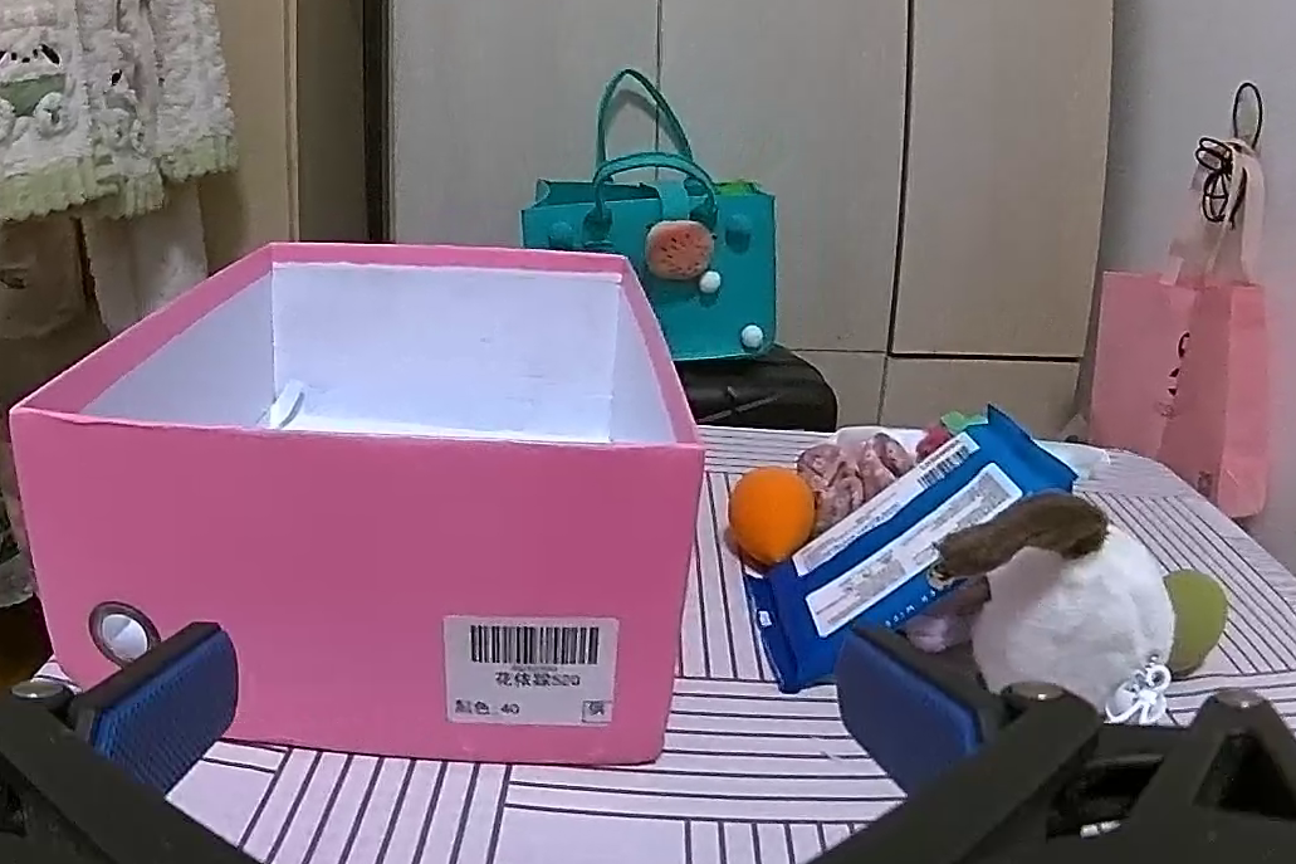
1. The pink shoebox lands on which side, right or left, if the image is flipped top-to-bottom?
left
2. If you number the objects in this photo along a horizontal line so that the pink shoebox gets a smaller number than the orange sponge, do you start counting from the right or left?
left
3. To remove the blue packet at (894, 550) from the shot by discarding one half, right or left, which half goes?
right
